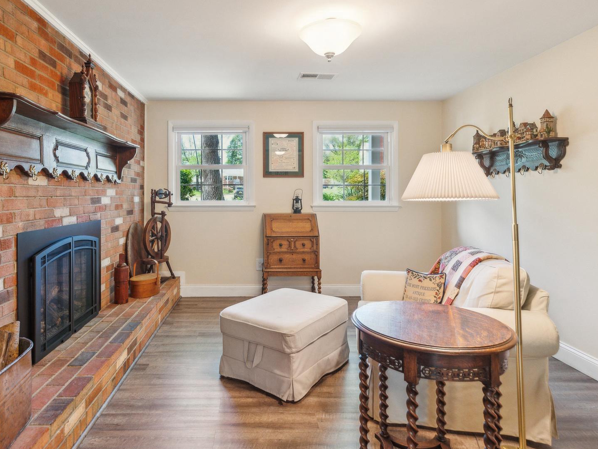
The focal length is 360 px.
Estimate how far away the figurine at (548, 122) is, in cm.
265.1
